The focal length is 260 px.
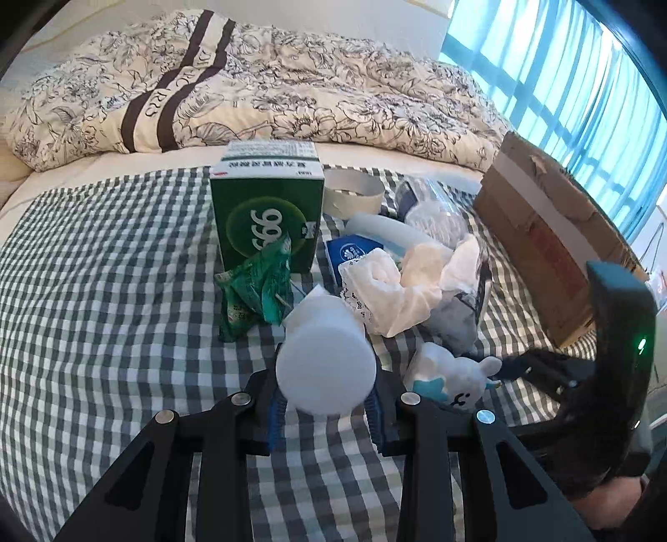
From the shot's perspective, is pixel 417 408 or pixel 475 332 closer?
pixel 417 408

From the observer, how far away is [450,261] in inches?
7.35

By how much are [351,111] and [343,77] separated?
30.0 centimetres

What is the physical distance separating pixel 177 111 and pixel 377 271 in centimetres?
46.3

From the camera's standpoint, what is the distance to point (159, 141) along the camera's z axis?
1.119 feet

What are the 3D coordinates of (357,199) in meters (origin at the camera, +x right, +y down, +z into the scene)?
(0.035, -0.090, 0.254)

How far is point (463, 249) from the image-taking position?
19.1cm

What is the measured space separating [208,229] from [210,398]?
0.164m

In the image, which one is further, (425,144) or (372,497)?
(425,144)

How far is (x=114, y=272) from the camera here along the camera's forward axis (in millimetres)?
183

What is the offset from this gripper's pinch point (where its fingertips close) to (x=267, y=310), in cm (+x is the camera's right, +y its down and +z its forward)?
(-3.5, -1.9, 3.1)

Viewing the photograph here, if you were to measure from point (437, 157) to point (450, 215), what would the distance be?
334mm

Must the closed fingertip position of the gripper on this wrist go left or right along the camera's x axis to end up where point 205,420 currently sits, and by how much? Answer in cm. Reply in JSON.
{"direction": "left", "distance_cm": 3.8}

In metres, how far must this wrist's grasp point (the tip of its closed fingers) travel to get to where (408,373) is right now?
0.063

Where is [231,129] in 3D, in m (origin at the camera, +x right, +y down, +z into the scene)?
(-0.156, -0.265, 0.358)

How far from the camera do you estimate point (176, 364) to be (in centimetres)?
15.0

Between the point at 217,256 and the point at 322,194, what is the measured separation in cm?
11.1

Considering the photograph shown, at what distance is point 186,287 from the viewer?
0.629ft

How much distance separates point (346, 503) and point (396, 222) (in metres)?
0.211

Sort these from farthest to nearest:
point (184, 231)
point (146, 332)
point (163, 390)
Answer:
1. point (184, 231)
2. point (146, 332)
3. point (163, 390)

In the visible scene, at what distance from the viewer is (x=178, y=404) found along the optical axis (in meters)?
0.137

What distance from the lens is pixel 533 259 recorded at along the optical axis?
25.1 cm

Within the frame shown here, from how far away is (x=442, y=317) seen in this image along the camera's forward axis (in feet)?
0.595

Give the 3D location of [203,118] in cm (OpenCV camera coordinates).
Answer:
(-20.5, -28.7, 33.6)

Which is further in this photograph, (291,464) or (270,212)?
(270,212)

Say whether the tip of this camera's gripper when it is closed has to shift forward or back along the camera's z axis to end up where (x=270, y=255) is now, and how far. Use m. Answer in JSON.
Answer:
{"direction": "forward", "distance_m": 0.035}

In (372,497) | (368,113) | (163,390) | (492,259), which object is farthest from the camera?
(368,113)
